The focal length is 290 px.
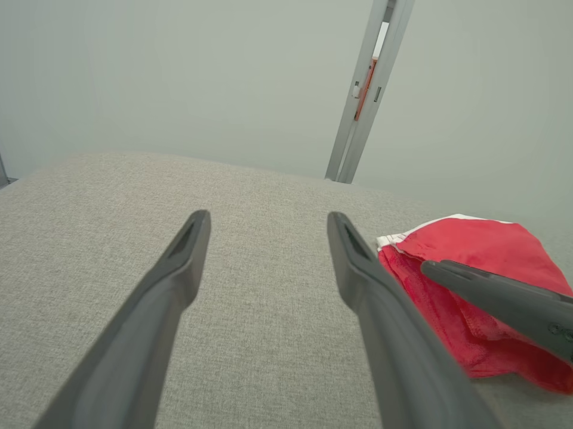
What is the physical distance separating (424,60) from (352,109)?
0.186 meters

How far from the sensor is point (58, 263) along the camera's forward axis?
0.790 feet

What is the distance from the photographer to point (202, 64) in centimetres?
67.7

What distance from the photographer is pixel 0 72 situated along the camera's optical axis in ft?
2.178

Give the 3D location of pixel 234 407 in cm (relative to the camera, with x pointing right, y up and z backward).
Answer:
(-3.3, -12.4, -18.7)

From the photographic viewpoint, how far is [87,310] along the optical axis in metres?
0.212

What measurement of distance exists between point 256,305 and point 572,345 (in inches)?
7.57

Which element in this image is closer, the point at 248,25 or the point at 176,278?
the point at 176,278

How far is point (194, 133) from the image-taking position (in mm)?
765

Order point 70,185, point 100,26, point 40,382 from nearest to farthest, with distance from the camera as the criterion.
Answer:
point 40,382
point 70,185
point 100,26

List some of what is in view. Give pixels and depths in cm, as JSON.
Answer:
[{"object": "garment", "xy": [495, 245], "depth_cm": 28.2}]

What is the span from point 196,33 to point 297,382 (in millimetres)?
726

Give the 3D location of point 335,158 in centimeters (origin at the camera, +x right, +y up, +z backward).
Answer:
(13.1, 15.4, -80.7)

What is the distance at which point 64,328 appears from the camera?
19.8 cm

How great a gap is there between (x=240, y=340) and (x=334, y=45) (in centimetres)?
67.3

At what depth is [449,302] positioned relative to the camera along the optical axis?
24.8 centimetres

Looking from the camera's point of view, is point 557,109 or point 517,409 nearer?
point 517,409

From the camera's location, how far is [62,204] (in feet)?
1.028
